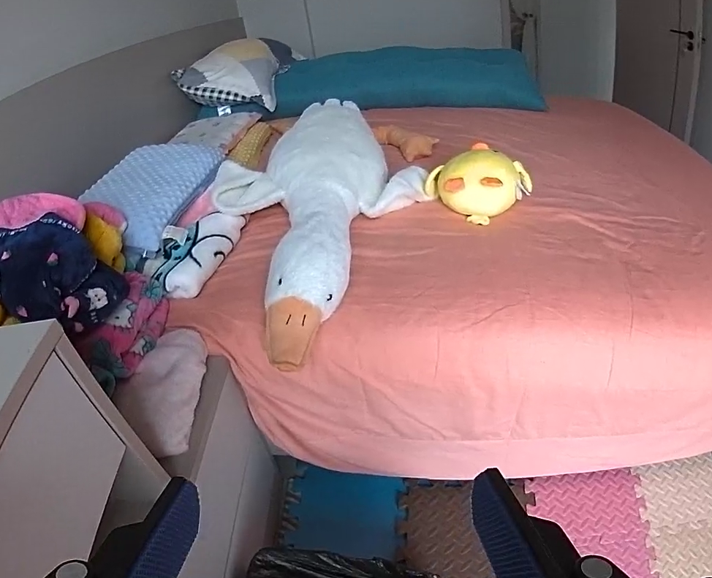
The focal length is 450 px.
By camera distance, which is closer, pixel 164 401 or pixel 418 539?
pixel 164 401

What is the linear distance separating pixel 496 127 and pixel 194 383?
50.77 inches

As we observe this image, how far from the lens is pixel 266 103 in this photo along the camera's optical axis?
1620mm

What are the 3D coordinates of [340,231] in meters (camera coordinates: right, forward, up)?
(-0.027, 0.781, 0.101)

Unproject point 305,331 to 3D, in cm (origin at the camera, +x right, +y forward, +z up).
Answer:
(-7.6, 67.9, -6.4)

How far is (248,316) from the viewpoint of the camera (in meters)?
0.740

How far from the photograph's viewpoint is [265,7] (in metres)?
2.328

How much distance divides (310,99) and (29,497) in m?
1.667

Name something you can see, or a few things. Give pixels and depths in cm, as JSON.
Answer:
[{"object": "yellow plush", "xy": [481, 180], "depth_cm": 90.1}, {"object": "pink sheet", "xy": [554, 326], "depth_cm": 69.6}, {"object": "plush goose", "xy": [311, 218], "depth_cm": 80.0}]

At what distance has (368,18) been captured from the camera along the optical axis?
2.404m

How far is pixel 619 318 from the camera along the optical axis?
689 mm

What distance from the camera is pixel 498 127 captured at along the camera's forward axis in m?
1.438

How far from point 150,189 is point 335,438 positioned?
0.648 meters

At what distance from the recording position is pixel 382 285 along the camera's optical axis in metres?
0.776

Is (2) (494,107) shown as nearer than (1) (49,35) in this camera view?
No

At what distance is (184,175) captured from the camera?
37.62 inches

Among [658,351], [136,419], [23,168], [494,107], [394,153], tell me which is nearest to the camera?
[136,419]

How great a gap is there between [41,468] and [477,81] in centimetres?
180.8
